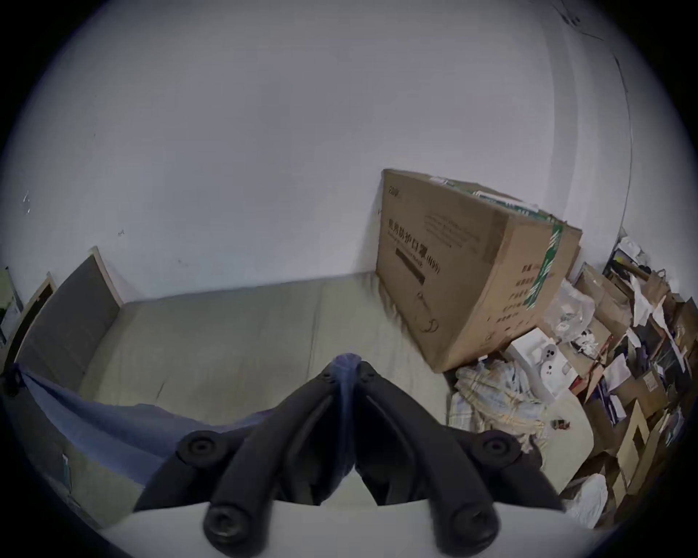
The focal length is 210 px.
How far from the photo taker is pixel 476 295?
398mm

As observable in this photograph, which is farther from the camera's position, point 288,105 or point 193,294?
point 193,294

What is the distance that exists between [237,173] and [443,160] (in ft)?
2.805

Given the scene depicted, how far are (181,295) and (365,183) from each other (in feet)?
3.338

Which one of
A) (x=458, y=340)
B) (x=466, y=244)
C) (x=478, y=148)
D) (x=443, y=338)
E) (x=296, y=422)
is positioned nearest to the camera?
(x=296, y=422)

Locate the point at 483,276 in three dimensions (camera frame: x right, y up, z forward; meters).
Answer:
(0.279, 0.006, 0.371)

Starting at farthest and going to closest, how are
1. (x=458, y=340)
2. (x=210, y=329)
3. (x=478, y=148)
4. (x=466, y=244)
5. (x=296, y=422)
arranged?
(x=478, y=148) > (x=210, y=329) > (x=458, y=340) > (x=466, y=244) > (x=296, y=422)

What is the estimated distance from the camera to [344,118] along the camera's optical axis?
618mm

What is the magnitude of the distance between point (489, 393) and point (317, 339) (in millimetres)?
539

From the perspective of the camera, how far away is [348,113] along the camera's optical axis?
607 mm

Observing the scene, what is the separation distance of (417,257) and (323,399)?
2.000ft

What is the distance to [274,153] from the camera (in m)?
0.637

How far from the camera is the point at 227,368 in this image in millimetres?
531

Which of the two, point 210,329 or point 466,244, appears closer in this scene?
point 466,244

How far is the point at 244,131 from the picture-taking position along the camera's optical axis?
554 millimetres

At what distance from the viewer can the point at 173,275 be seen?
758mm

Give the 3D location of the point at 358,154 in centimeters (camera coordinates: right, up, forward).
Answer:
(3.9, 48.5, 71.3)

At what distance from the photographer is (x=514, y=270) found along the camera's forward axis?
0.372 meters

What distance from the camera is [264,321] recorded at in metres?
0.714

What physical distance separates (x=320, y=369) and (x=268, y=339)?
21.2 cm

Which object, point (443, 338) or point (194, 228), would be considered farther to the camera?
point (194, 228)

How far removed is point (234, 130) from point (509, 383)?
116.7 cm

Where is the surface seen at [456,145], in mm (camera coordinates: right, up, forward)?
(486, 608, 724)
